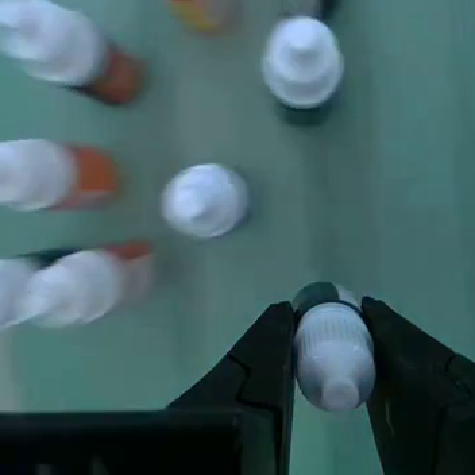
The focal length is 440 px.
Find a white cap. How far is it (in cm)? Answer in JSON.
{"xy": [301, 61], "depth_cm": 9.3}
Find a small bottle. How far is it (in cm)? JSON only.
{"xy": [47, 35], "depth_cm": 9.6}
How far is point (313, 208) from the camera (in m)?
0.136
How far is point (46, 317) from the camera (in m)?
0.109
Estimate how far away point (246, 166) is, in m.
0.137
